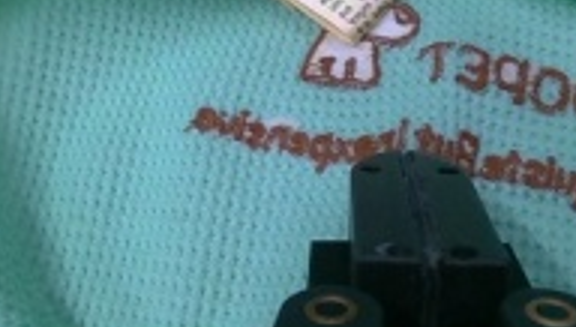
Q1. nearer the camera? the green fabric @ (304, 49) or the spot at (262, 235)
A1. the spot at (262, 235)

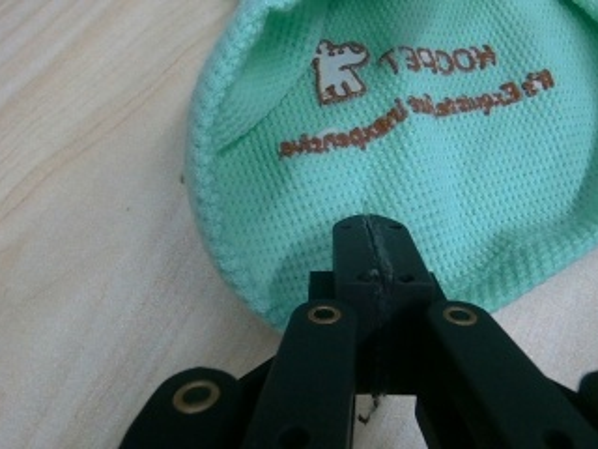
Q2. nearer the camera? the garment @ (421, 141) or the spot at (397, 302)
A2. the spot at (397, 302)

